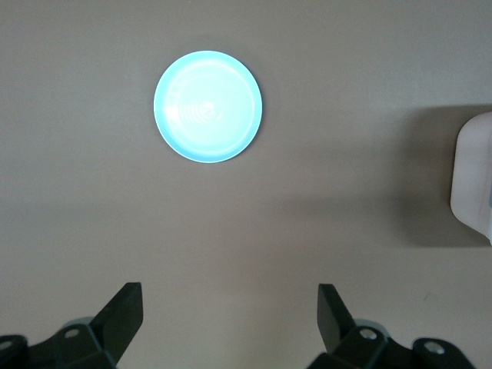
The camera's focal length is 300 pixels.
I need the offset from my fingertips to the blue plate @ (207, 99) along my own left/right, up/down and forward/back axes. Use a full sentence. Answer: My fingers reach the blue plate once I move 0.060 metres to the left, 0.183 metres up and 0.366 metres forward.
